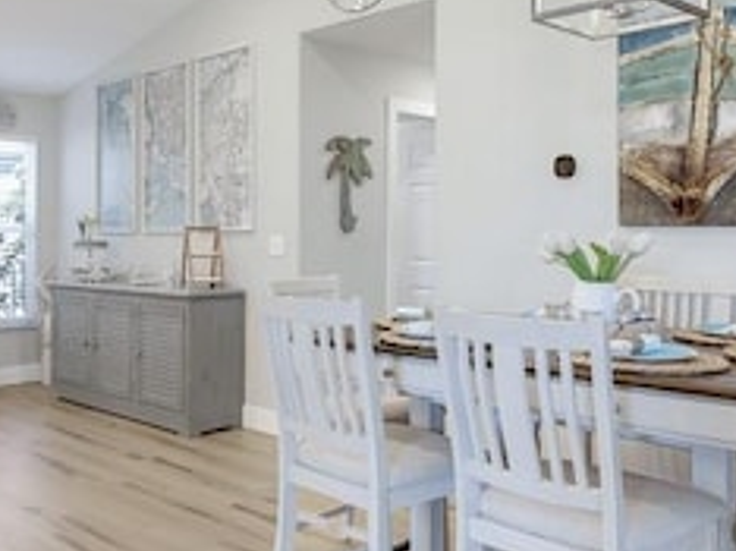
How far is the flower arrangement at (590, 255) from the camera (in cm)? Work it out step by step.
Endpoints: (544, 254), (650, 246)
True size ≈ 30.5 cm
Size in pixels = √((650 - 544)² + (254 - 246)²) = 106 px
Focal length ≈ 910 px
Distance from the camera = focal length · true size / size in pixels = 910 · 30.5 / 106 = 261.8 cm
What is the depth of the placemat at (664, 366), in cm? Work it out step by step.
Endpoints: (614, 369), (728, 361)
True size ≈ 27.7 cm
Size in pixels = √((728 - 614)² + (369 - 361)²) = 114 px
Distance from the camera = focal length · true size / size in pixels = 910 · 27.7 / 114 = 221.1 cm
